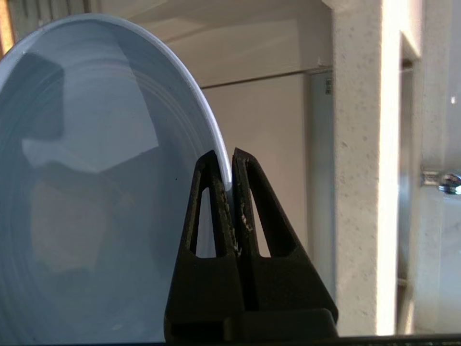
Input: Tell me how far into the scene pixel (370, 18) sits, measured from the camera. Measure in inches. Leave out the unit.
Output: 10.3
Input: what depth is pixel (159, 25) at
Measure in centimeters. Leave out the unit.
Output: 37.5
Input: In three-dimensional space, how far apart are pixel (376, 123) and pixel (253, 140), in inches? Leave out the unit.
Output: 5.1
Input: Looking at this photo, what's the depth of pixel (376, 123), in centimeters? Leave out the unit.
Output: 27.2
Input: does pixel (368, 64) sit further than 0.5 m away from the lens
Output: no
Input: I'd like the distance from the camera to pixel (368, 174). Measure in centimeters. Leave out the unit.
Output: 28.2
